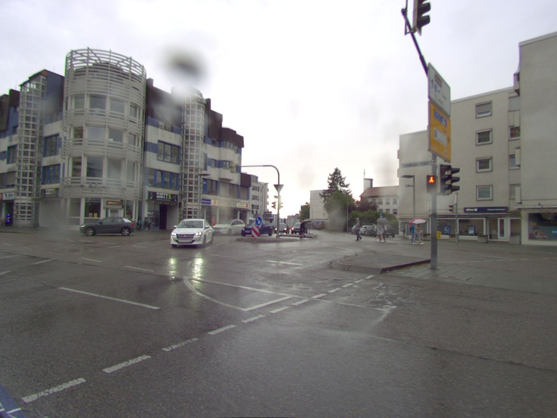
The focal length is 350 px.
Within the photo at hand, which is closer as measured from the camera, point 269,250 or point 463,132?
point 269,250

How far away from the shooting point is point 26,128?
38688 mm

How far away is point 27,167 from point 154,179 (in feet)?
46.7

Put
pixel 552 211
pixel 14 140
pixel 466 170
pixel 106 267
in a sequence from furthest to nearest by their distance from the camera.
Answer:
pixel 14 140
pixel 466 170
pixel 552 211
pixel 106 267

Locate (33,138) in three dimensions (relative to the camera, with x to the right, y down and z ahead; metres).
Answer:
(-28.65, -8.02, 39.15)

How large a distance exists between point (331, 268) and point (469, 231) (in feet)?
102

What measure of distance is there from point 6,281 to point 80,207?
28195 millimetres

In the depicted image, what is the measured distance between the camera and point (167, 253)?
1499cm

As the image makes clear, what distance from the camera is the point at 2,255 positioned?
42.0 ft

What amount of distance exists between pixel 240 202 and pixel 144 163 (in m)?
18.2

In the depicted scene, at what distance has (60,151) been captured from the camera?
1473 inches

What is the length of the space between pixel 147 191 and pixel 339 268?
33.1m

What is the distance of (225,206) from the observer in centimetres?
5071

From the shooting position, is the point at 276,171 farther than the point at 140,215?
No

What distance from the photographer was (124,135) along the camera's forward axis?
3498 centimetres

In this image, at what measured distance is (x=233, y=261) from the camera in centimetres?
1275

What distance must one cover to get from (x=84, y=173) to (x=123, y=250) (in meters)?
21.1

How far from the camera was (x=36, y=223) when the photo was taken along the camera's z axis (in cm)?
3880

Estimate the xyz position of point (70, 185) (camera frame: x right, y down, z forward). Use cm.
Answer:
(-2066, -230, 3340)

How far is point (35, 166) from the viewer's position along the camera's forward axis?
38.8 metres

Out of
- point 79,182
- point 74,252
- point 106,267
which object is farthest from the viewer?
point 79,182

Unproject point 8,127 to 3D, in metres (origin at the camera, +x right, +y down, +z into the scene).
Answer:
(-36.28, -10.62, 44.89)

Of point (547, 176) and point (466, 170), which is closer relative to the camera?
point (547, 176)
